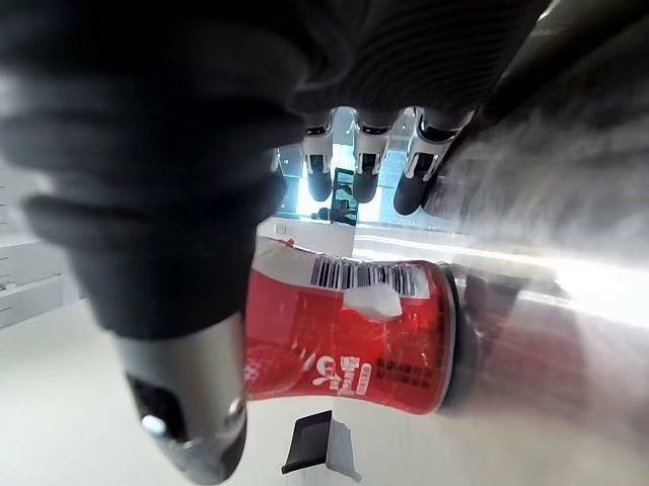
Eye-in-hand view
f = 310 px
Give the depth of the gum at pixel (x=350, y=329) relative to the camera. It's 11.1 centimeters away.
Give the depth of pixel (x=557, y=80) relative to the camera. It's 8.1 centimeters away.
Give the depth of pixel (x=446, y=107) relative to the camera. It's 9.0 centimeters away.
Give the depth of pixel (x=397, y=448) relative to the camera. It's 17.7 centimeters away.
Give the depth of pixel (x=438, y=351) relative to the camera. It's 10.8 centimeters away.
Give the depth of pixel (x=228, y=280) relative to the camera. It's 6.1 centimeters away.
